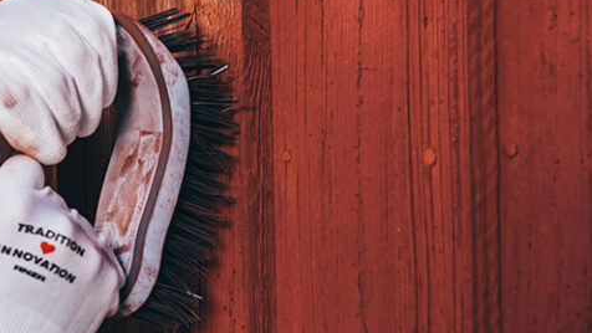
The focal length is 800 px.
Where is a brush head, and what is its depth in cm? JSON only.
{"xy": [168, 167], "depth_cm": 53.5}
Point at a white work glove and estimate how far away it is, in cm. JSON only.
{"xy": [18, 277], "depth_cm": 47.3}
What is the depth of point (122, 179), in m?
0.551
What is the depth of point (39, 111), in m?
0.495
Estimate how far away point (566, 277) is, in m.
0.429
